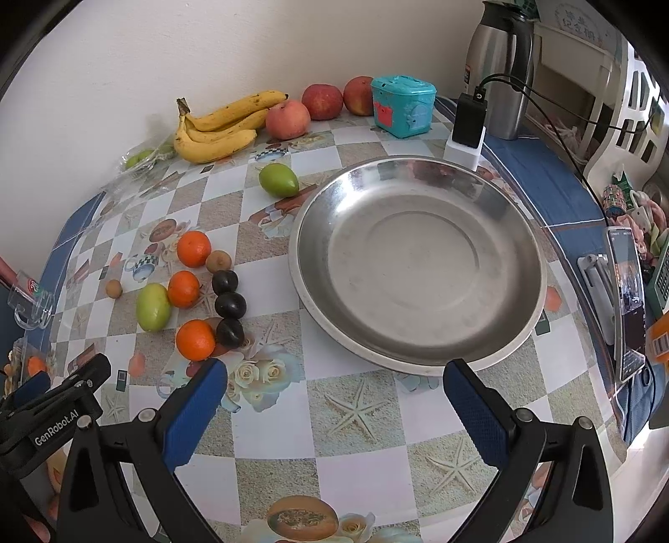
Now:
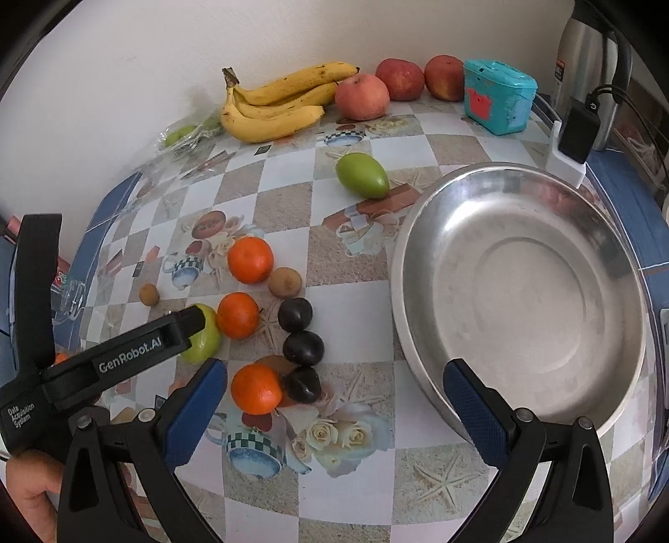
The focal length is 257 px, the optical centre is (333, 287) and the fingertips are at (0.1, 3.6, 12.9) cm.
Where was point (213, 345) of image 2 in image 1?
[165, 314]
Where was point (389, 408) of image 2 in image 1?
[298, 346]
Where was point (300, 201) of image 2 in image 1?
[234, 205]
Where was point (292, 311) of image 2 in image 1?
[222, 278]
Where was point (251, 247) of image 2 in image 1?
[194, 238]
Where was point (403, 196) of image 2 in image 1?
[310, 193]
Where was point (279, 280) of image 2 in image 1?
[213, 259]
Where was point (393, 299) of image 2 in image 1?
[291, 264]
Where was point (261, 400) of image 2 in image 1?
[198, 344]
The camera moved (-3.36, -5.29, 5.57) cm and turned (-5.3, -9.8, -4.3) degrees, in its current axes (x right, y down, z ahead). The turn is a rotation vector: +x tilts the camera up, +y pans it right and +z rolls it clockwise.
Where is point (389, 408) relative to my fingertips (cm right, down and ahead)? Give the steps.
Match in image 1: (298, 346)
Lens distortion: too large to triangulate
Depth by eye ≈ 15.6 cm
Right of the camera ≈ 3.8 cm
Down from the camera ≈ 8.1 cm
From the fingertips = (right, down, depth) - fingertips = (3.8, 8.1, 15.6) - (0.1, 3.6, 12.9) = (3.7, 4.5, 2.7) cm
Would the fingertips close on that exact spot? no
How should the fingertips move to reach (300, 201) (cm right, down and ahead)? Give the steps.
Match in image 1: (234, 205)
Lens distortion: too large to triangulate
Depth by eye ≈ 25.2 cm
Right of the camera ≈ -3.3 cm
Down from the camera ≈ -8.8 cm
From the fingertips = (right, down, depth) - fingertips = (-3.3, -8.8, 25.2) - (0.1, 3.6, 12.9) = (-3.4, -12.4, 12.3) cm
Would the fingertips close on that exact spot? no
